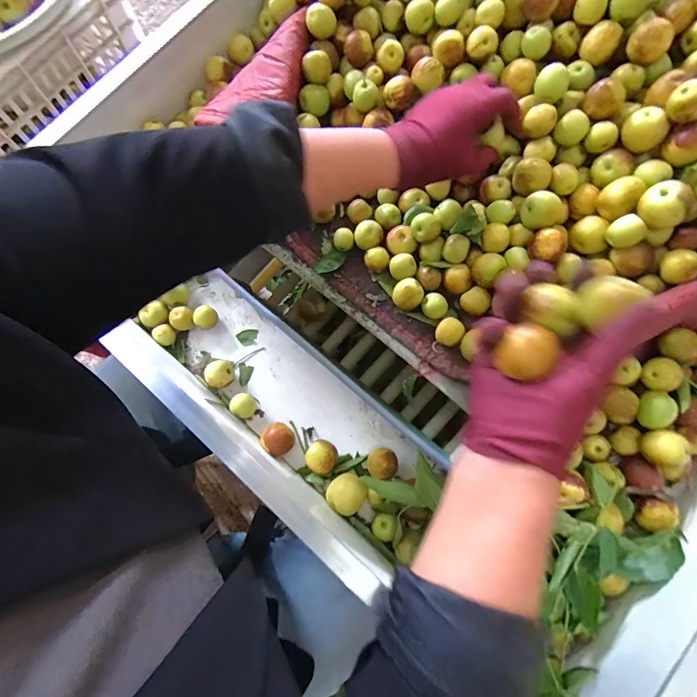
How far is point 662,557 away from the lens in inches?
14.11

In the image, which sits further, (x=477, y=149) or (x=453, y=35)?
(x=453, y=35)

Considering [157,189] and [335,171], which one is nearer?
[157,189]

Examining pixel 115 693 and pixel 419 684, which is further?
pixel 419 684

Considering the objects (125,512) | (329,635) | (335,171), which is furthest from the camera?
(329,635)

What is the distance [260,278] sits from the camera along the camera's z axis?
61.3 cm

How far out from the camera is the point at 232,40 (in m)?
0.515

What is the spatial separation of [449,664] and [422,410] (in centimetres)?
34.4

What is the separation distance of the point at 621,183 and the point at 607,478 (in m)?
0.297

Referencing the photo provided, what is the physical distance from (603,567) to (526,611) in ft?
0.565

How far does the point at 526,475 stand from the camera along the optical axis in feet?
0.810

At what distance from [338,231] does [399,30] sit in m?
0.255

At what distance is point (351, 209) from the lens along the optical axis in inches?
18.94

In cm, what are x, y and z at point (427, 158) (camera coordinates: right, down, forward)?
(7.2, -17.3, 35.1)

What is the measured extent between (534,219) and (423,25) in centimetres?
27.3

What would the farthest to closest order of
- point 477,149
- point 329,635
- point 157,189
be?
point 329,635, point 477,149, point 157,189

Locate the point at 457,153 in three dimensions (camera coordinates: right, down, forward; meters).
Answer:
(0.102, -0.182, 0.360)

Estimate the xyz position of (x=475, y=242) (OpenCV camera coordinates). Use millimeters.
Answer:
(143, -120, 436)

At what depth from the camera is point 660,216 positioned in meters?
0.359

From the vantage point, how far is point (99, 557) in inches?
7.84

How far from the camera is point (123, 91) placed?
466 millimetres

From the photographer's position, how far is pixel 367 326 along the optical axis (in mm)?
479

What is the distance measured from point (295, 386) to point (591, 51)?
0.481 m
